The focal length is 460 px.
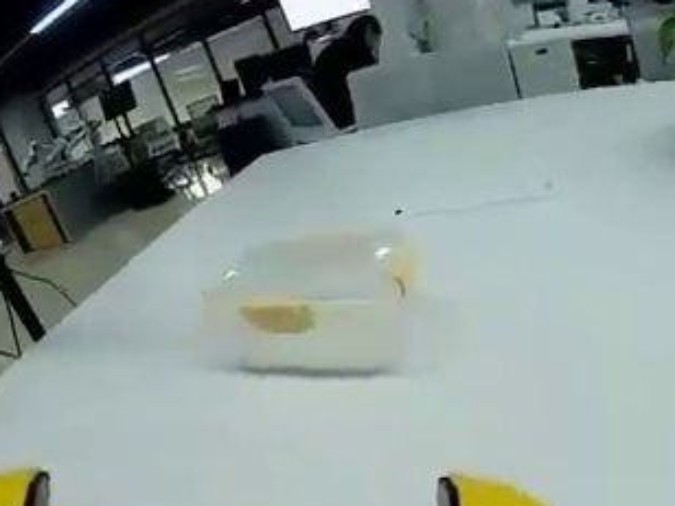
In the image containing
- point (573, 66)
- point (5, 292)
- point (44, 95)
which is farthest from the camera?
point (44, 95)

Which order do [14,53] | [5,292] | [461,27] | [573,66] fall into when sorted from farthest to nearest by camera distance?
[14,53]
[573,66]
[461,27]
[5,292]

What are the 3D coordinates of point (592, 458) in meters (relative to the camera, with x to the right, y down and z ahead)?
(0.157, 0.116, 0.223)

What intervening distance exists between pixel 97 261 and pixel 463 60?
3.013m

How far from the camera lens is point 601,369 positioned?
281 mm

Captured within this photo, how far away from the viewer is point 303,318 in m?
0.369

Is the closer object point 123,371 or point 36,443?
point 36,443

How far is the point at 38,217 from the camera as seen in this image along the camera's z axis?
3852mm

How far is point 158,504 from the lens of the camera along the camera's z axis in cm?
27.4

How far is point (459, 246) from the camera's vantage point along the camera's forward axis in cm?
49.2

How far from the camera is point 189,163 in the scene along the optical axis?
460.8cm

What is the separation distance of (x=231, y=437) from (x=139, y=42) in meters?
5.319

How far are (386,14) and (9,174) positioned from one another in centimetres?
453.5

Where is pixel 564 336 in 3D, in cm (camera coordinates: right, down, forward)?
(17.8, 6.1, 32.3)

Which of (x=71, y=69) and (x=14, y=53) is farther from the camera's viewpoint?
(x=71, y=69)

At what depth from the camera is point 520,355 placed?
1.051 ft

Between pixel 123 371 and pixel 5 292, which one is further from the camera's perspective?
pixel 5 292

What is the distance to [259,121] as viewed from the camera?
13.494 ft

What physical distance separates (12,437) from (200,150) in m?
4.528

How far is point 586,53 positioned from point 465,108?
8.322ft

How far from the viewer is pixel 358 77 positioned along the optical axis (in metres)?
1.184

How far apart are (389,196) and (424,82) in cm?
58.5

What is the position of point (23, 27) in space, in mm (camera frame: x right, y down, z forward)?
(-3098, -2409, 3528)
